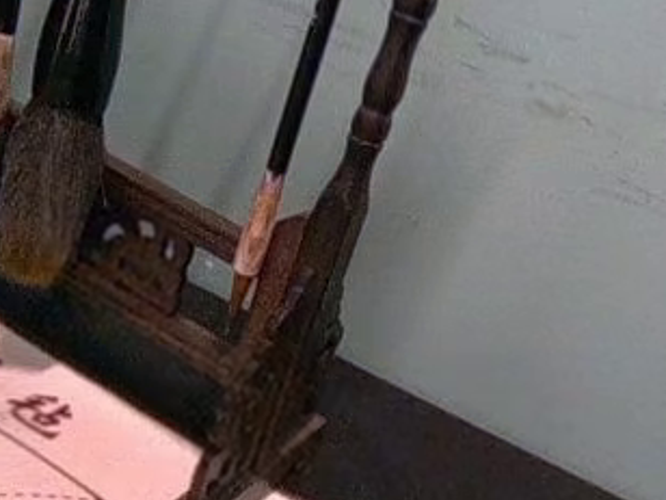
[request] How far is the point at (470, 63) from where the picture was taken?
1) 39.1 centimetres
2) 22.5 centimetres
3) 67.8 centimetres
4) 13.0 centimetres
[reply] 1
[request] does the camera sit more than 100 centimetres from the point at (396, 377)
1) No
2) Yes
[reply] 1
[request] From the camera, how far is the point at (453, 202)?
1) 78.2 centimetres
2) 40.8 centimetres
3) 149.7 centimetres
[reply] 2
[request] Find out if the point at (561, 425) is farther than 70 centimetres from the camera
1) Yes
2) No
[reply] 2
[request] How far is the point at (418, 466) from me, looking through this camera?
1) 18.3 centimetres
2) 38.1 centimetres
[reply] 2
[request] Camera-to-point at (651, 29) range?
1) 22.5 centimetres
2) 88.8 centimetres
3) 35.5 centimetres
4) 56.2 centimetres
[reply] 3
